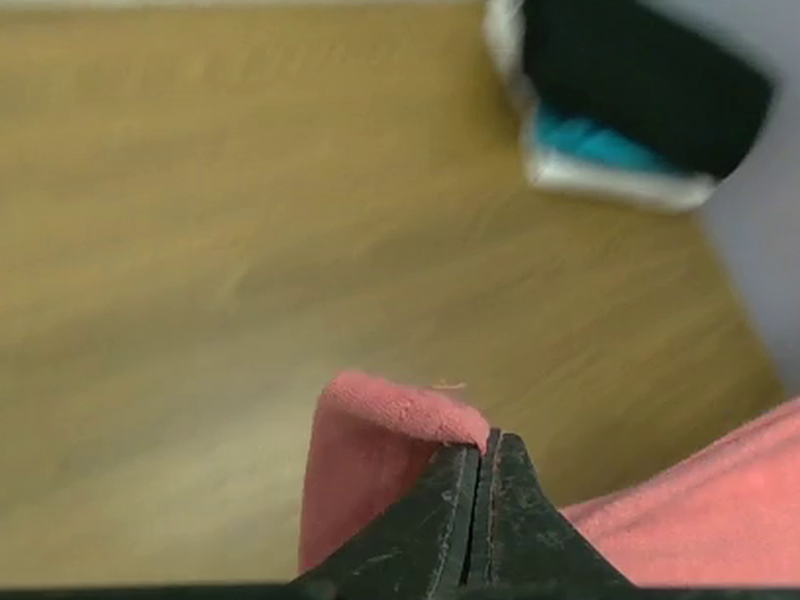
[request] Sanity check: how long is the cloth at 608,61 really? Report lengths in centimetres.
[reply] Estimated 26.9 cm.
